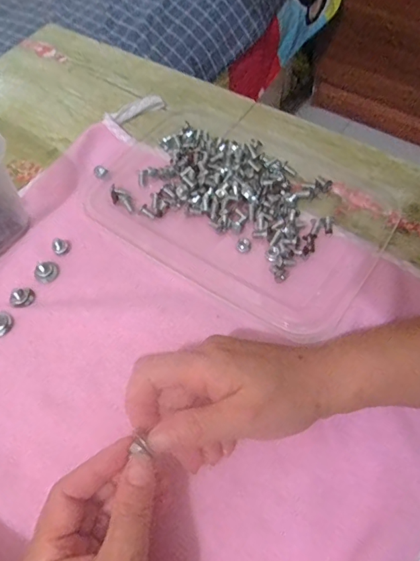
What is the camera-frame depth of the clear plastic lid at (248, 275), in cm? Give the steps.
Opposite edges: (102, 122), (382, 258)
Real size across the line of sight: about 25.5 cm
Size in pixels = sqrt((382 - 102)^2 + (258 - 122)^2) = 311 px
Focal length: about 440 px
Depth = focal length * real size / size in pixels = 440 * 25.5 / 311 = 36.1 cm
